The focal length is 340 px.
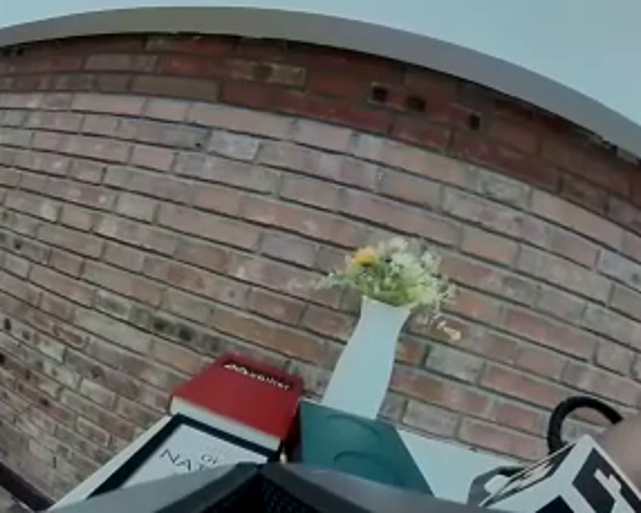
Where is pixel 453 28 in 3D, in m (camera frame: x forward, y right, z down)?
(0.528, 0.236, -0.386)

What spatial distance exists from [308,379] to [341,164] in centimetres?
43.1

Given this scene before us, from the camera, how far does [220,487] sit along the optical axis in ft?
0.245

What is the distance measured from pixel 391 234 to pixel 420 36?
0.351 metres

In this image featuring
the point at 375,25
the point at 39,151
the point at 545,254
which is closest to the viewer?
the point at 375,25

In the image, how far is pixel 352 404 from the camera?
1.698 ft

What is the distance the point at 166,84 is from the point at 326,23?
1.263 feet

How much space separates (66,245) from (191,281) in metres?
0.366

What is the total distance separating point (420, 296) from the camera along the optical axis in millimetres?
517

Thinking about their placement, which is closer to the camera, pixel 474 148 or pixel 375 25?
pixel 375 25

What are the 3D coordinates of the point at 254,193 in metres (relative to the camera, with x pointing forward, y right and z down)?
(0.674, -0.130, -0.129)

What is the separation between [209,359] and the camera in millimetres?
658

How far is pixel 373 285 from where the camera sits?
522mm

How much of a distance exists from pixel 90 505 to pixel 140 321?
71.0cm

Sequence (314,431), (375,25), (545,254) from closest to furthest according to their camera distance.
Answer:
(314,431) < (375,25) < (545,254)

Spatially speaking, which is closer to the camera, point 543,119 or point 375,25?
point 375,25

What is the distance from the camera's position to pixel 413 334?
646mm

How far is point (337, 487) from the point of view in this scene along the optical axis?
0.080 meters

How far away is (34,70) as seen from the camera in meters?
0.728

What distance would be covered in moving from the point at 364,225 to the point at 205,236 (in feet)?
1.054

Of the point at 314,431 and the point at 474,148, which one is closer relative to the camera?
the point at 314,431

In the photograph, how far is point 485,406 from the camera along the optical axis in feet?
2.066

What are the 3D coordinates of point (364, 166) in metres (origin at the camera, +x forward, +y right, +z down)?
(0.668, 0.087, -0.175)
